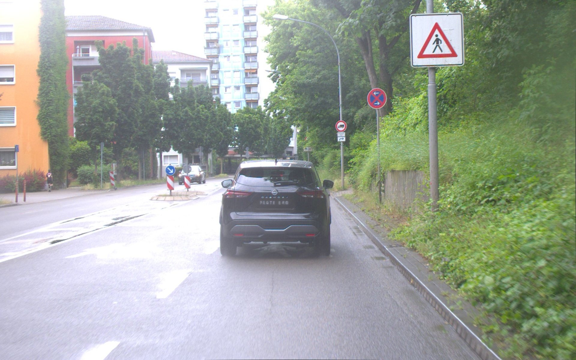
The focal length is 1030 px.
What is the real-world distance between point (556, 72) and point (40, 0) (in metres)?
58.0

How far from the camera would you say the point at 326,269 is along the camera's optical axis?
49.2 ft

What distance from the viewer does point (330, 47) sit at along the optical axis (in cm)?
6224

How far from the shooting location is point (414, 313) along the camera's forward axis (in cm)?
1059

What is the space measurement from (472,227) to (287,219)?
481 centimetres

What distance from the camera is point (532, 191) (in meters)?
12.1

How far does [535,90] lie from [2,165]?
191 ft

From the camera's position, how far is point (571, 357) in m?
6.17

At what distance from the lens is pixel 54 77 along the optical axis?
227 feet

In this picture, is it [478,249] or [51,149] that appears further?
[51,149]

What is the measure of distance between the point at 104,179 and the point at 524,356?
2569 inches

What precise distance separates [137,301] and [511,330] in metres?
4.58

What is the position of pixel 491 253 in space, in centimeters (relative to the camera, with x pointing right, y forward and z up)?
(199, 998, -74)

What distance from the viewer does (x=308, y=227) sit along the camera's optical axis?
15790 millimetres

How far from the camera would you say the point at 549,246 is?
26.4 feet

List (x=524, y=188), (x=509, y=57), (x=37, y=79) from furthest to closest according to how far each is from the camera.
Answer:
1. (x=37, y=79)
2. (x=509, y=57)
3. (x=524, y=188)

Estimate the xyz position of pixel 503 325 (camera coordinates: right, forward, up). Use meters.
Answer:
(1.88, 8.87, -1.28)

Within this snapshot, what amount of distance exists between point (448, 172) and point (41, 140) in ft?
184

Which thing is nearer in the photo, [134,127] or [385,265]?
[385,265]

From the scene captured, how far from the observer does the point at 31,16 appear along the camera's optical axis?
227 ft

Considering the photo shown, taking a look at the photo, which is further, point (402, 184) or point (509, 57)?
point (402, 184)

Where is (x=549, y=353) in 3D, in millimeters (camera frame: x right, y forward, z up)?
(1905, 7433, -1271)

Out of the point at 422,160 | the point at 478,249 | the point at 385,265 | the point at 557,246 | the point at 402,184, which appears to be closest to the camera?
the point at 557,246
